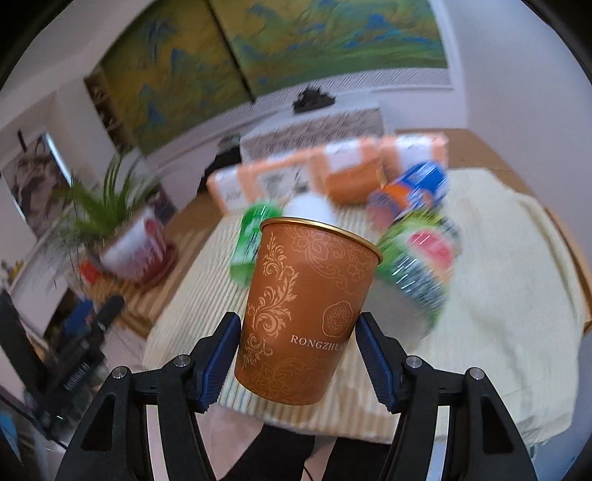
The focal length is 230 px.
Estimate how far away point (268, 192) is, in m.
0.408
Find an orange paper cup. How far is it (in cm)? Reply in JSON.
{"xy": [307, 315], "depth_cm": 9.6}
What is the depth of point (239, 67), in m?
1.216
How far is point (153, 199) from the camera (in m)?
2.180
